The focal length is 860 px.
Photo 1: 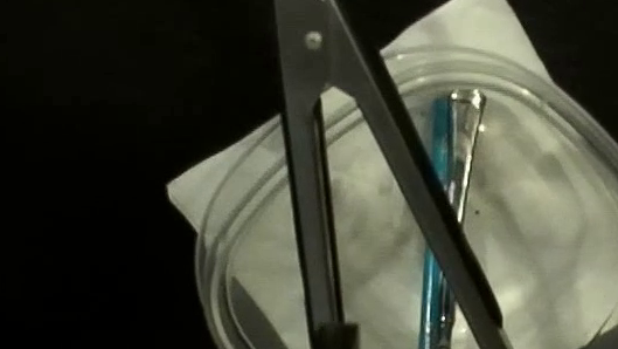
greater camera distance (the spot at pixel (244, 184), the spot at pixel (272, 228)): the spot at pixel (272, 228)
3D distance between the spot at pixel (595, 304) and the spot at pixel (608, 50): 4.4in
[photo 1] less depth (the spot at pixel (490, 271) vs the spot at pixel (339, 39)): the spot at pixel (339, 39)
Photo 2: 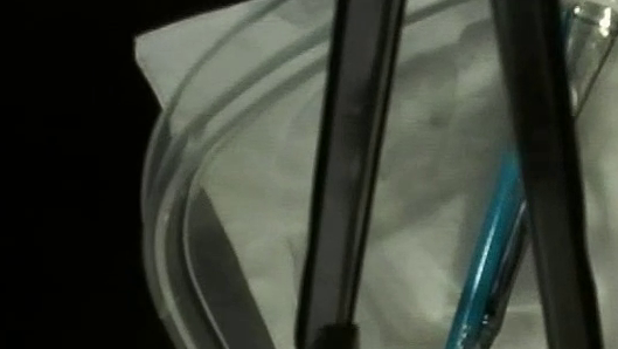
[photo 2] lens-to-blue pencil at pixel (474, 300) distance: 9.0in
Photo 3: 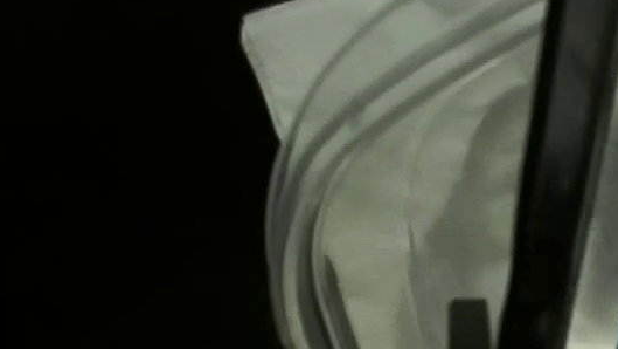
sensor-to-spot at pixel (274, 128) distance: 9.6in
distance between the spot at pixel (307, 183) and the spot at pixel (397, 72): 1.0in
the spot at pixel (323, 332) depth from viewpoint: 6.7in
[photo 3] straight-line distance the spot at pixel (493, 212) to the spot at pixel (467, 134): 0.9in
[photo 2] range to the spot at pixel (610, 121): 9.7in
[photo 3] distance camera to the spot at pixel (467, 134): 9.0in
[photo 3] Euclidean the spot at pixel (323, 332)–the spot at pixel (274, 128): 3.4in
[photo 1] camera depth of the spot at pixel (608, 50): 13.3in
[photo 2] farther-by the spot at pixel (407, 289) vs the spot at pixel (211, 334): 2.8in
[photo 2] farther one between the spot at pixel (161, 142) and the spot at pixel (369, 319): the spot at pixel (369, 319)
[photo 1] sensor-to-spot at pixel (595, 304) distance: 14.5in
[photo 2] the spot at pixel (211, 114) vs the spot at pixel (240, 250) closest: the spot at pixel (211, 114)
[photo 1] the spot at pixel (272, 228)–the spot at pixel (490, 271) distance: 3.9in
